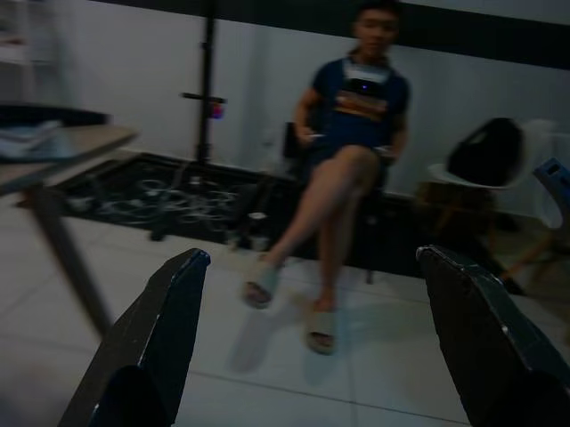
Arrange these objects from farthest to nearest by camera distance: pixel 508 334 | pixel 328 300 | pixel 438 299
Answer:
pixel 328 300
pixel 438 299
pixel 508 334

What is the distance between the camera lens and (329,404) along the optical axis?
0.957 m

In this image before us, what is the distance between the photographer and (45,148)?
1.669ft

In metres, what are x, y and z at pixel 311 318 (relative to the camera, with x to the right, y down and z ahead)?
(0.068, 0.349, 1.185)

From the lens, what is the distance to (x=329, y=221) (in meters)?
1.148

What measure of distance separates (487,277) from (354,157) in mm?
1042

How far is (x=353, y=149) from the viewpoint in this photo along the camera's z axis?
3.676 feet

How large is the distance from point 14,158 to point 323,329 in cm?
91.9

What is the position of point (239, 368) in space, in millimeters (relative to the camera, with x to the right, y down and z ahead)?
(-150, 462, 1057)

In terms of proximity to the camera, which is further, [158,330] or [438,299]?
[438,299]

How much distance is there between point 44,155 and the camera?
49.2cm

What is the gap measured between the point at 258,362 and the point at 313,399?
201 millimetres

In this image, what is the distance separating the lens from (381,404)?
976 millimetres

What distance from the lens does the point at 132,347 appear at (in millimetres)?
68

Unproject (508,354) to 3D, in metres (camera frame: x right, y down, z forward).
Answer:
(0.042, 0.028, 0.070)

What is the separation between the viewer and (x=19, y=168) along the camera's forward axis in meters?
0.464

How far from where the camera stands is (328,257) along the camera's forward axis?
3.903 ft

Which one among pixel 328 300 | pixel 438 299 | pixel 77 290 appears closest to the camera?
pixel 438 299

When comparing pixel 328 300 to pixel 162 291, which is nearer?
pixel 162 291

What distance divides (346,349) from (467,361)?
1.149 metres

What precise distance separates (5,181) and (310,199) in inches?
31.07

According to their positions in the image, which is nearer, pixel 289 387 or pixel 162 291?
pixel 162 291
